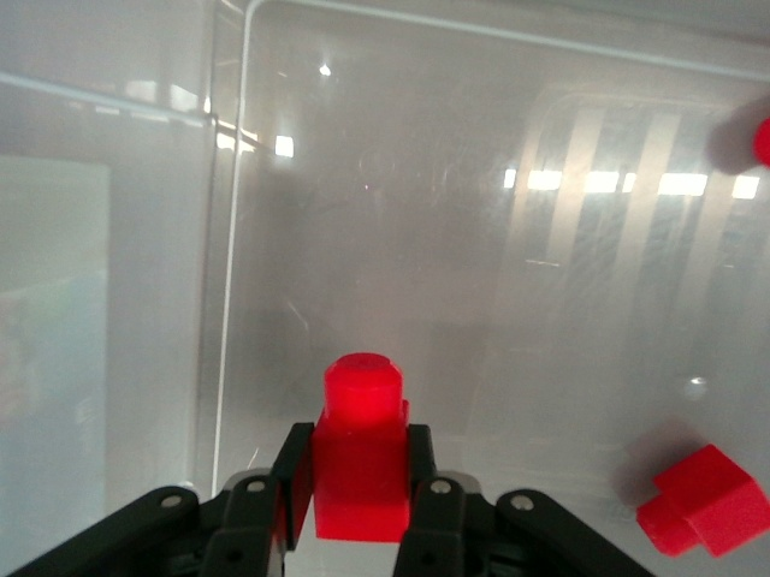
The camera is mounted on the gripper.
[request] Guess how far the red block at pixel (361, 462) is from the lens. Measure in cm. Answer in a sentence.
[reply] In this image, the depth of the red block at pixel (361, 462) is roughly 14.5 centimeters.
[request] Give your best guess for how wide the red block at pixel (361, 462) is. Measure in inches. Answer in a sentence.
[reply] Side to side, the width of the red block at pixel (361, 462) is about 1.2 inches.
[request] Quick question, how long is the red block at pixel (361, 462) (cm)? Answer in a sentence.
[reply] Lengthwise, the red block at pixel (361, 462) comes in at around 6.0 centimeters.
